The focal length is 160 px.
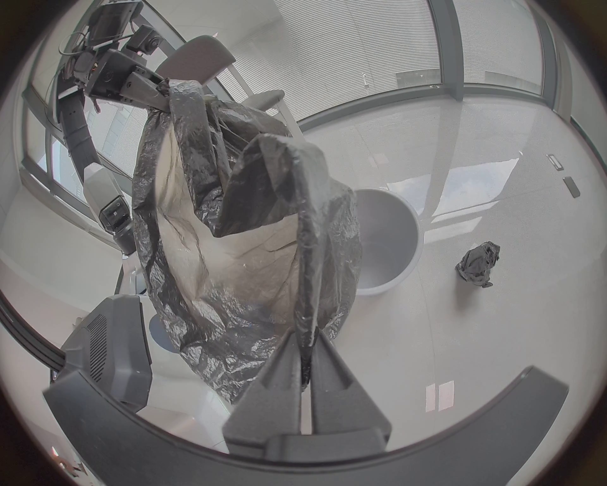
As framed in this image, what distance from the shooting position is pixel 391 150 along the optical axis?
0.643 meters

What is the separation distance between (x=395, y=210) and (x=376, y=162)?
1.553 feet

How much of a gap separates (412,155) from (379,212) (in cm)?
49.5

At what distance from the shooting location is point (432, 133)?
0.579 metres

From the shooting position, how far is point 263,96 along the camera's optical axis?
13.02 inches

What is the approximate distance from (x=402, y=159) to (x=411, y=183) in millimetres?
149

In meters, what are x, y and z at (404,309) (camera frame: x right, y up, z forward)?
(0.283, -0.184, 0.396)

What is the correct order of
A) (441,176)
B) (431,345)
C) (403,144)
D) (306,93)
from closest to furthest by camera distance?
(431,345), (441,176), (403,144), (306,93)

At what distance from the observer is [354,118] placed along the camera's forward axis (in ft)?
2.856

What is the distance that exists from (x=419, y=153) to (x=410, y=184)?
0.657ft

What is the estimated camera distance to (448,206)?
0.443 metres

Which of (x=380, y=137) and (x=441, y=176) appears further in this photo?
(x=380, y=137)

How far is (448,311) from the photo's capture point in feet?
1.100

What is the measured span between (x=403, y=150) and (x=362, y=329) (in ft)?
2.477

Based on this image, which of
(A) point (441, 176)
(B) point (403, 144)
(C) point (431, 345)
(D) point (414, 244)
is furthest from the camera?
(B) point (403, 144)

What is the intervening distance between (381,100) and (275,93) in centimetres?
91.3

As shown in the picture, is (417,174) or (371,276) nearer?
(371,276)

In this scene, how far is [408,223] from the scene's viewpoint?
0.286m

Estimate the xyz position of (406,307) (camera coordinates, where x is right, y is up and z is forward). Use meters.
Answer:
(0.287, -0.179, 0.396)

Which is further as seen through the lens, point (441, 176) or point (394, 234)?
point (441, 176)

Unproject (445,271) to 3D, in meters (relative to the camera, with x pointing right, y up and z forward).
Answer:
(0.414, -0.081, 0.379)

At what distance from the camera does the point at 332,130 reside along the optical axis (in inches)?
35.31

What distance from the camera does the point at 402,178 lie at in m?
0.564
